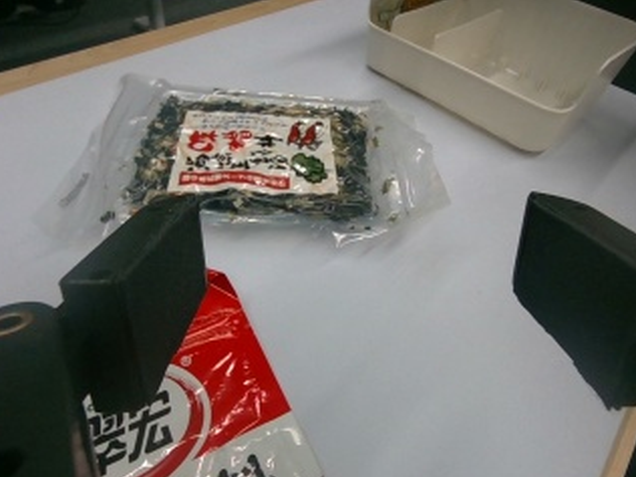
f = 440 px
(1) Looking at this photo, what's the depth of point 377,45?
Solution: Roughly 44.0 cm
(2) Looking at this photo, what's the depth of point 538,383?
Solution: Roughly 24.8 cm
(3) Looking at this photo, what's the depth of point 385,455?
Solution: Roughly 21.5 cm
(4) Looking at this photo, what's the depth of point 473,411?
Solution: Roughly 23.3 cm
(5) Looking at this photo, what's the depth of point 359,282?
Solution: Roughly 28.4 cm
